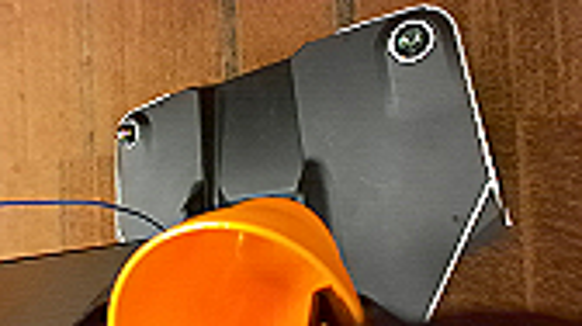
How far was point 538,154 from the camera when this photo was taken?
22.29 inches

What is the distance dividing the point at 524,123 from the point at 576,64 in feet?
0.402

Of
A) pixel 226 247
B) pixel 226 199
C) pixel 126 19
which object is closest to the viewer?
pixel 226 247

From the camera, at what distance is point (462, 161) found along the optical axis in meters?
0.388

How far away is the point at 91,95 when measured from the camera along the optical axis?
3.620ft

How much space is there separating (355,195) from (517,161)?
0.362 metres

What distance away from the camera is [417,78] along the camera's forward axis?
0.413 meters

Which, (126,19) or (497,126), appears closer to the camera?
(497,126)

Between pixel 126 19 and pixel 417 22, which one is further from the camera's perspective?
pixel 126 19

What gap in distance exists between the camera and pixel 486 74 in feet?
1.950

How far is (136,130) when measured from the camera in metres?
0.615

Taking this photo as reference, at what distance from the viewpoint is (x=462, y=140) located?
1.283ft

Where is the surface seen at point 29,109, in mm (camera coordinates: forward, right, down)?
(1257, -1050, -217)

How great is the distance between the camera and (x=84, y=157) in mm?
1118

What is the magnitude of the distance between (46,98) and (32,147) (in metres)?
0.208

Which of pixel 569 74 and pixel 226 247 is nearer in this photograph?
pixel 226 247

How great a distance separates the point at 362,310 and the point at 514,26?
0.691 meters

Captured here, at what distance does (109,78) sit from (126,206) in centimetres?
65.8

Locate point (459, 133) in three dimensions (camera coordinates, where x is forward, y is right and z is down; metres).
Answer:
(0.393, 0.212, -0.037)

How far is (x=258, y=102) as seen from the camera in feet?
1.759

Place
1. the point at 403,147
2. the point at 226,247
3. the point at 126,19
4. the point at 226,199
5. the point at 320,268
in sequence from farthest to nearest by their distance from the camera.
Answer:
the point at 126,19 > the point at 226,199 > the point at 403,147 > the point at 226,247 > the point at 320,268

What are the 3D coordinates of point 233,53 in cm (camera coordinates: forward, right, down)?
(86.0, -15.5, -30.1)

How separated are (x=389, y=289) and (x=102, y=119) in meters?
1.078
